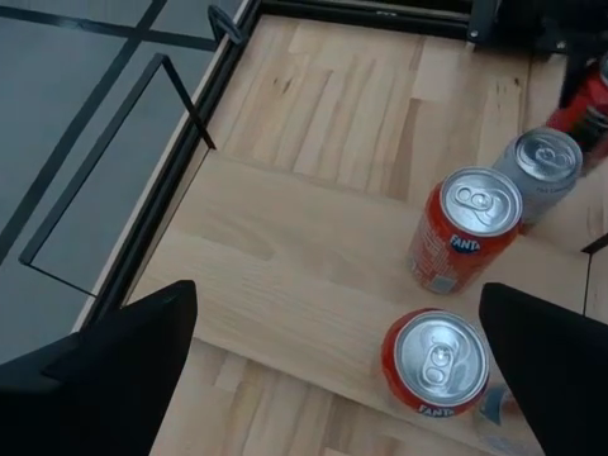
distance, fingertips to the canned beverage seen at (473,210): 20.3 cm
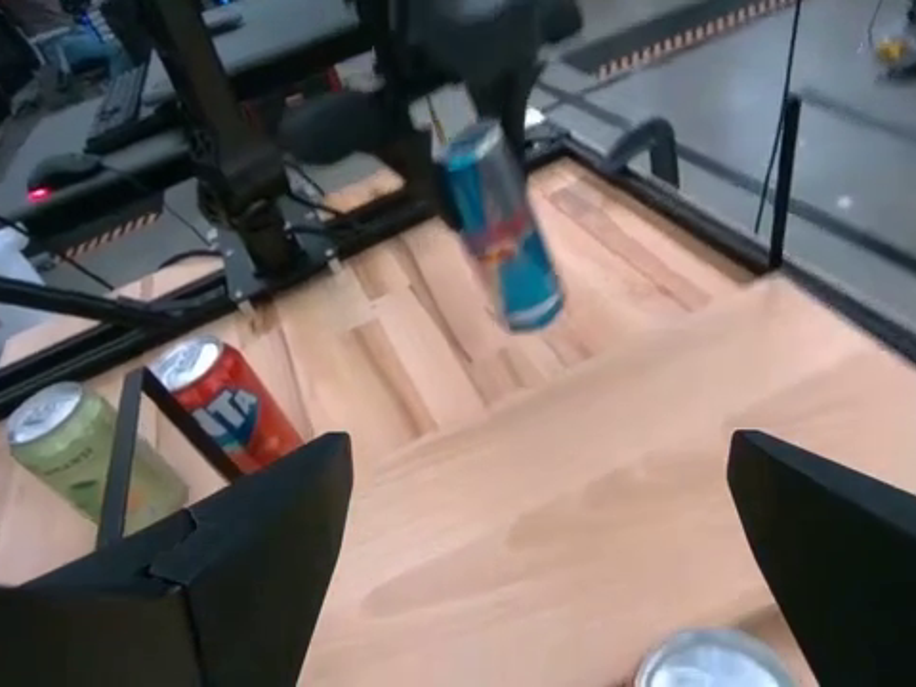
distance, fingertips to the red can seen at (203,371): 36.3 cm
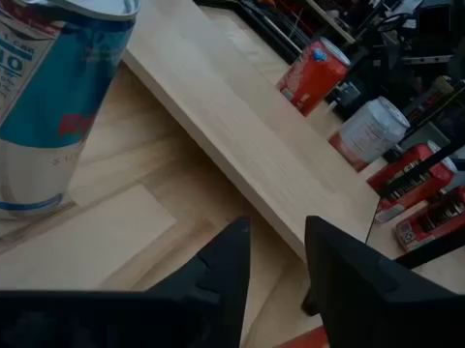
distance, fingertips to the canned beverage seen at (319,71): 34.1 cm
